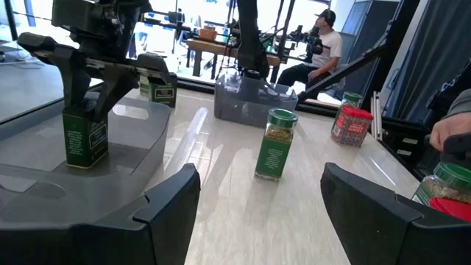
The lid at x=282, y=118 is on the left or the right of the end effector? That's right.
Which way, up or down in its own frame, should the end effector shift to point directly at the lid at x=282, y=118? It's down in the gripper's frame.
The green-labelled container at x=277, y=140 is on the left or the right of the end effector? That's right.
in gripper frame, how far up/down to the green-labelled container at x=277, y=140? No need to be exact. Move the gripper 8 cm down.
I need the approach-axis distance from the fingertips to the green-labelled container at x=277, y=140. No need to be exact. 27 cm along the approach axis.
